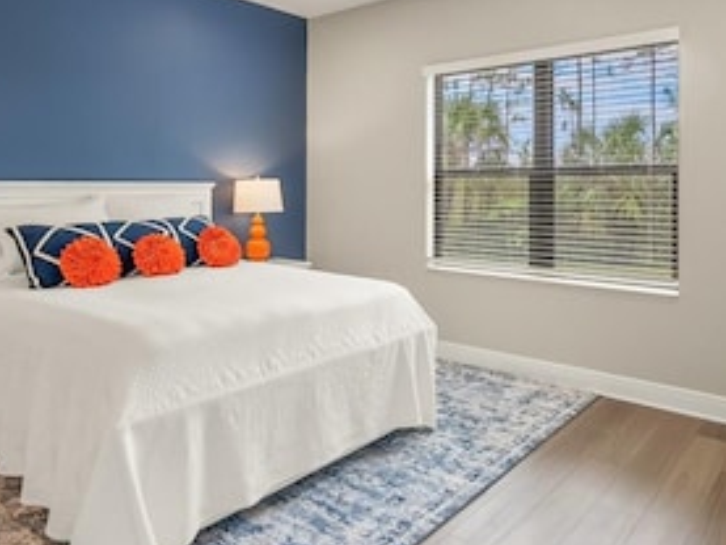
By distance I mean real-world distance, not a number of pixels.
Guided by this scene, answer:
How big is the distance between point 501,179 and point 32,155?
281 cm

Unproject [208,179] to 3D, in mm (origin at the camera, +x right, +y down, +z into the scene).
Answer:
(-1078, -719, 4424)

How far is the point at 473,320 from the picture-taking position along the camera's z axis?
4.07 metres

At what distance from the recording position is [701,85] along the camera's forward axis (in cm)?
281

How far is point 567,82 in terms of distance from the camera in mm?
3421

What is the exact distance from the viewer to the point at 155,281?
321 cm

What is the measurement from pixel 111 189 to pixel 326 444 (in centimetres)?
226

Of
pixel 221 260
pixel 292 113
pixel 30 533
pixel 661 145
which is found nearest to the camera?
pixel 30 533

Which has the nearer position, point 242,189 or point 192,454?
point 192,454

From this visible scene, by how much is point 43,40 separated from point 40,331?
194 centimetres

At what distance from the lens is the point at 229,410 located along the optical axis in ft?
7.51

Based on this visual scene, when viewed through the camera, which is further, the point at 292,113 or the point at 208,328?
the point at 292,113

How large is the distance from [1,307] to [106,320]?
0.79 meters

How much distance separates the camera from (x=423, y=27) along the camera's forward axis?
13.1ft

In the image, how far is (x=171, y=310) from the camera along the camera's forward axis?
249cm

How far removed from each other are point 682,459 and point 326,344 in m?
1.64

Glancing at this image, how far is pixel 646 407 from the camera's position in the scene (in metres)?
3.25

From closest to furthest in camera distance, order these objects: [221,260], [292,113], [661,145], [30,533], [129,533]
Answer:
[129,533] < [30,533] < [661,145] < [221,260] < [292,113]

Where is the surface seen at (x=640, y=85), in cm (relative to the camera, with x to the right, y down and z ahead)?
(158, -107, 312)

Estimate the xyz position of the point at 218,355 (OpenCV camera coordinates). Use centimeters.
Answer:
(-49, 26, 228)

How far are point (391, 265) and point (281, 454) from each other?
2194mm

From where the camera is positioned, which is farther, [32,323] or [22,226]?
[22,226]

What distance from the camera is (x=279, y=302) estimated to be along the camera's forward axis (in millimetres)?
2637
